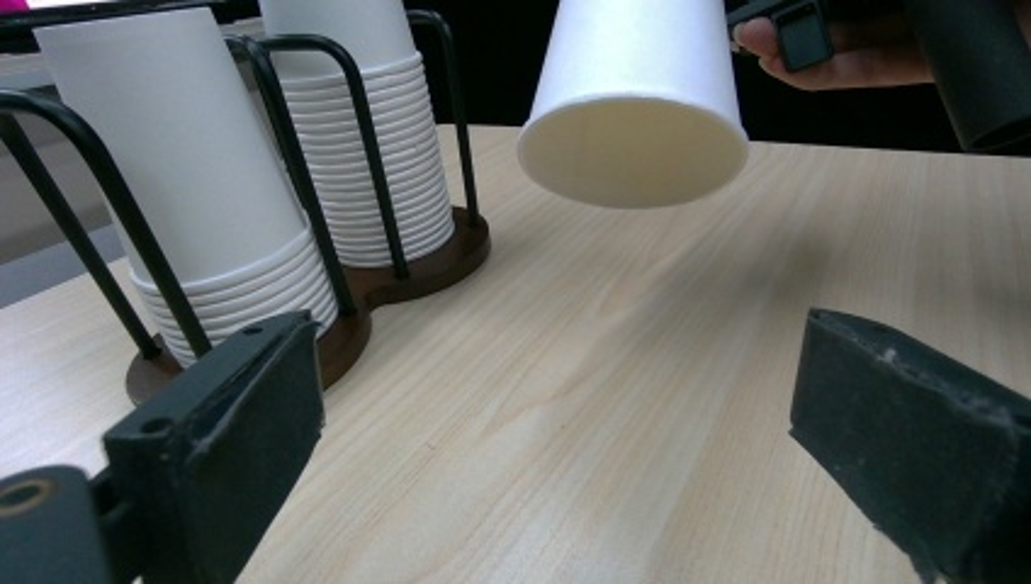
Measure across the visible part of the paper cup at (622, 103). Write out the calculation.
Physical size ≈ 5.9 cm
Edges: (536, 103), (735, 103)
Size in the image = 735 − 536 = 199 px
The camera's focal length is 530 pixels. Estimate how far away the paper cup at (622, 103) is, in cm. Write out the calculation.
Distance from the camera = focal length × physical size ÷ size in the image = 530 × 5.9 ÷ 199 = 15.7 cm
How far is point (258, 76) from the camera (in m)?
0.196
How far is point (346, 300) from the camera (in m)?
0.247
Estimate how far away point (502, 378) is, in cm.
21.8
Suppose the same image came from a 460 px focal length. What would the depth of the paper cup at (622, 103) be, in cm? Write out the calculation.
Distance from the camera = focal length × physical size ÷ size in the image = 460 × 5.9 ÷ 199 = 13.6 cm
